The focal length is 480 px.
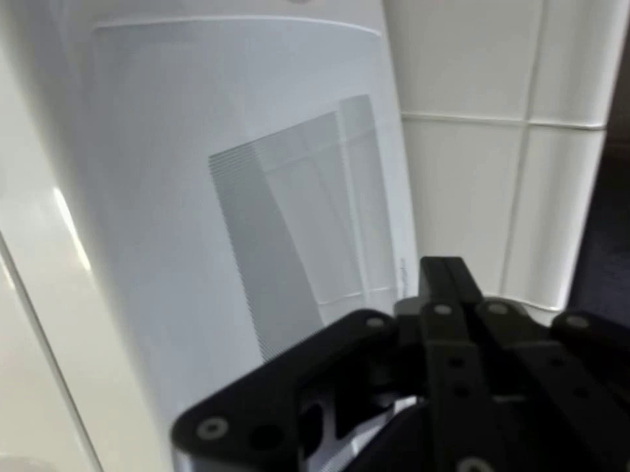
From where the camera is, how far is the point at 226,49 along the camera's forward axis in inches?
7.50

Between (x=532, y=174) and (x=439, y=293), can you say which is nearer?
(x=439, y=293)

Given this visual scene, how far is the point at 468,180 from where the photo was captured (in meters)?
0.389

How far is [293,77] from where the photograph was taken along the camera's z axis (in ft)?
0.784

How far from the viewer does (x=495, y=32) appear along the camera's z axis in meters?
0.341

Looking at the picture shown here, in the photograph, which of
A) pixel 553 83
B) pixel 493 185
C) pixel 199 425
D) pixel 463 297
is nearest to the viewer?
pixel 199 425

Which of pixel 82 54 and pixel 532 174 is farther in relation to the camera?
pixel 532 174

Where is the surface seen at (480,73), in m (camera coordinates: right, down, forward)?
(0.125, -0.123, 0.356)

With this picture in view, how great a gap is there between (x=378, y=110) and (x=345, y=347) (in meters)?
0.264

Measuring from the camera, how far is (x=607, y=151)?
1115 mm

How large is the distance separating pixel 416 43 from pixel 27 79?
0.306 metres

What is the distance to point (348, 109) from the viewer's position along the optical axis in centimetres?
29.9

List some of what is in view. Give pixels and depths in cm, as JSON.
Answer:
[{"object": "door", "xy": [153, 131], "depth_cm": 16.1}]

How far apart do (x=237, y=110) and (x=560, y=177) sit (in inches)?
10.51

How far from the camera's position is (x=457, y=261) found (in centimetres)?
16.0

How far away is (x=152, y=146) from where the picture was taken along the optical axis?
16.1 cm

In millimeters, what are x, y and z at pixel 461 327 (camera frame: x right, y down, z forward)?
(36, 23, 116)

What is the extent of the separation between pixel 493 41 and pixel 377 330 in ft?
1.000
